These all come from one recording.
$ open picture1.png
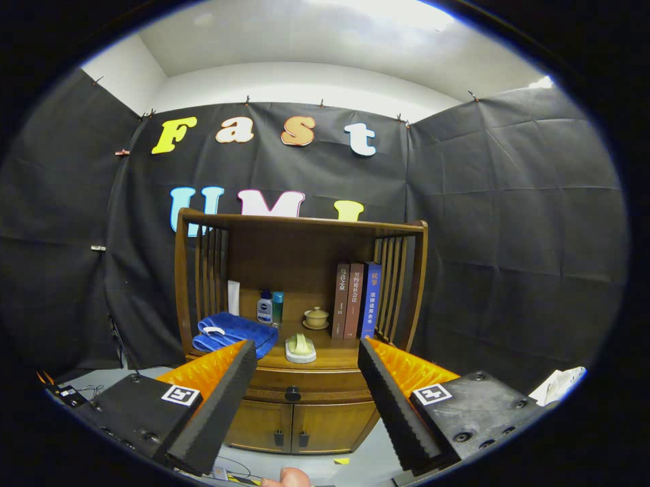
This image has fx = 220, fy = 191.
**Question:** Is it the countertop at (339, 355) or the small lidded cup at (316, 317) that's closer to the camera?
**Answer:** the countertop

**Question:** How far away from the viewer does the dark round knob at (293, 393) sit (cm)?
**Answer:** 38.2 cm

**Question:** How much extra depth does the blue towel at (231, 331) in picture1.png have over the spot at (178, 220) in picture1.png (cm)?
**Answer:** 6.8 cm

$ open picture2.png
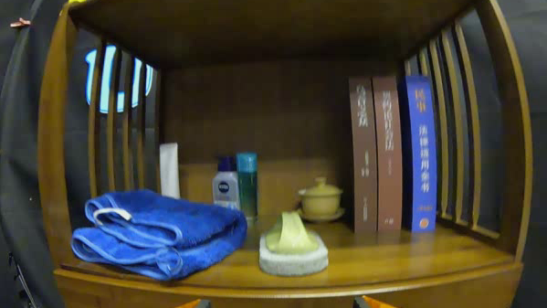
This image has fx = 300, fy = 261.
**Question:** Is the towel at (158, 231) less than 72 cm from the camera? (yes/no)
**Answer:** yes

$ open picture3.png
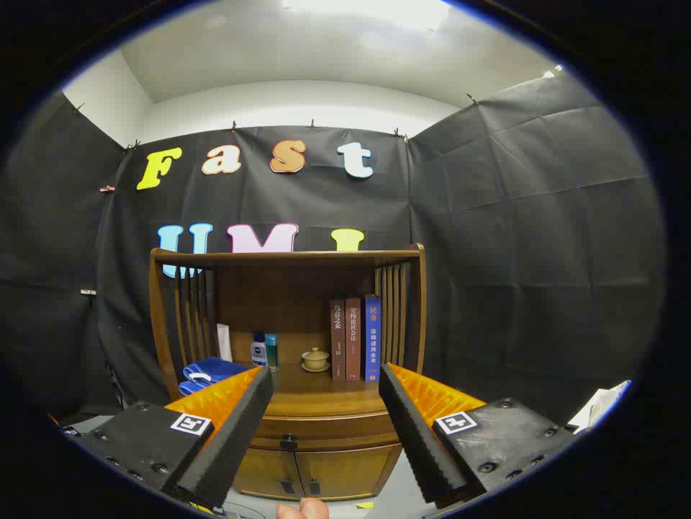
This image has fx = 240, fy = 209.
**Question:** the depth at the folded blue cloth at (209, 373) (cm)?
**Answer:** 42.3 cm

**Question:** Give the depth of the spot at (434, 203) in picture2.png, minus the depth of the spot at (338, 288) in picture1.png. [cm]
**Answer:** -22.9 cm

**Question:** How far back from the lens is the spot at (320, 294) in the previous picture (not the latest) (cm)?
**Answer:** 24.0 cm

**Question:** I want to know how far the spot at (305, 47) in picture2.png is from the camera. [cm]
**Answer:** 52.7 cm

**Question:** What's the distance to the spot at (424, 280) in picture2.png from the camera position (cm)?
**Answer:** 23.6 cm

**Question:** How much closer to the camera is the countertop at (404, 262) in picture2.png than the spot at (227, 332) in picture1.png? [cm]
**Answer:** 19.5 cm

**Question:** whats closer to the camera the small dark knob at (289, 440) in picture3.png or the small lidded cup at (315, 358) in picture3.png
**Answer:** the small dark knob

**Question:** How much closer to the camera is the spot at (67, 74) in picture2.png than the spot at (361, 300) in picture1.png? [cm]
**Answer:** 31.8 cm

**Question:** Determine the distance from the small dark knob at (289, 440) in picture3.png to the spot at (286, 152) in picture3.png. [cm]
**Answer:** 140.2 cm

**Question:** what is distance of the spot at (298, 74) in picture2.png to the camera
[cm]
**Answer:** 60.0 cm

